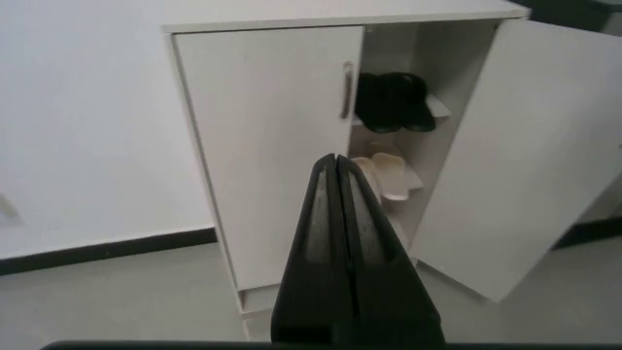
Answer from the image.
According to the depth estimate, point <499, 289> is 731 millimeters from the camera.
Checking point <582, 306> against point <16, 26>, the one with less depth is point <16, 26>.
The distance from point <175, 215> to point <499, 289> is 863 millimeters.
